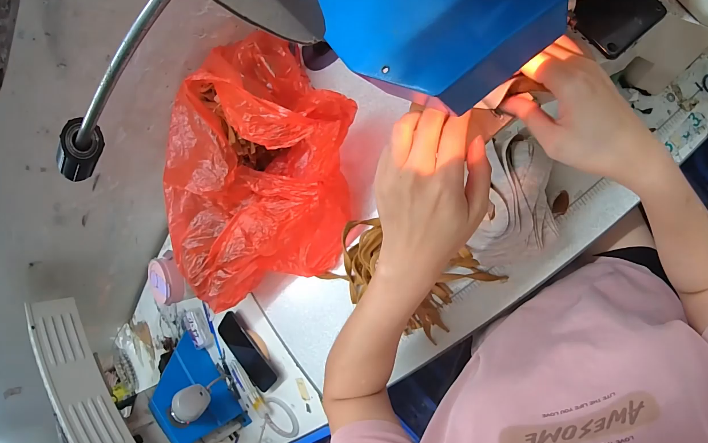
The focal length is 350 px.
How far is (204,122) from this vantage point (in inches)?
17.13

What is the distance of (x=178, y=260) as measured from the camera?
0.54m

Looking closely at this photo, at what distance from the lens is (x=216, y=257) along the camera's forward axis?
0.49 metres

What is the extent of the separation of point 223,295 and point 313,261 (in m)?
0.15

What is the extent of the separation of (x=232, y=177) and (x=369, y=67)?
346 mm

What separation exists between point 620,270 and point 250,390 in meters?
0.69

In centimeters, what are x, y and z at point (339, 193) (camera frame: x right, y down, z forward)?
(-2.1, -3.8, 49.0)

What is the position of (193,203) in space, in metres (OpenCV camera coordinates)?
(-0.261, -0.025, 0.523)

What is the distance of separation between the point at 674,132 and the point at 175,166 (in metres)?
0.70

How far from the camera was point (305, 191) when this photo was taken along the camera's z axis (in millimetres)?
463

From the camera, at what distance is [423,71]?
149 mm

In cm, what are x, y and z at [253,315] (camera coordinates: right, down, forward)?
(-19.9, 17.4, 63.8)

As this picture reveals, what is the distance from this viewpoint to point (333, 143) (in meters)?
0.39

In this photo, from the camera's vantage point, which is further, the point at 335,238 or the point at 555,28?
the point at 335,238

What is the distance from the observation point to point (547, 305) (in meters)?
0.37

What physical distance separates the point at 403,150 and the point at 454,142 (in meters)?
0.04

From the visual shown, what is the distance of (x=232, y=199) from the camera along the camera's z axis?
0.50m

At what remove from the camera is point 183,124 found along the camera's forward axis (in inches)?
18.51

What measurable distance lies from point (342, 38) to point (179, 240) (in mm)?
471
